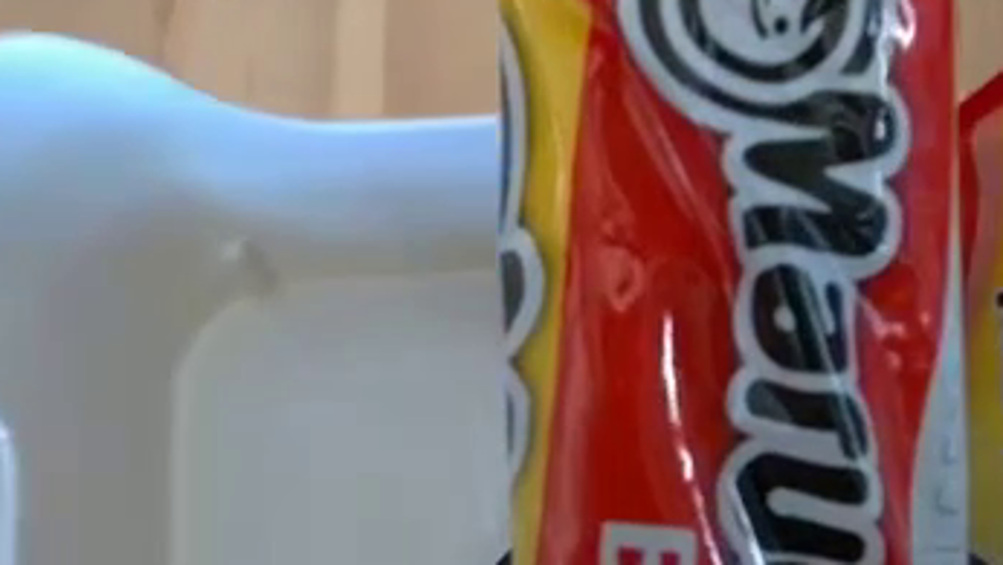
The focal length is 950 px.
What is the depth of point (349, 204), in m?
0.170
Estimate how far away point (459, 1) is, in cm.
18.9
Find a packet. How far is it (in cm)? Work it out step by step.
Location: (734, 270)
Opposite edges: (509, 395), (961, 383)
Apparent size = sqrt((961 - 509)^2 + (395 - 383)^2) = 452 px
Actual size: about 3.2 cm
Depth = focal length * actual size / apparent size = 950 * 3.2 / 452 = 6.7 cm
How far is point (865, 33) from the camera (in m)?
0.066
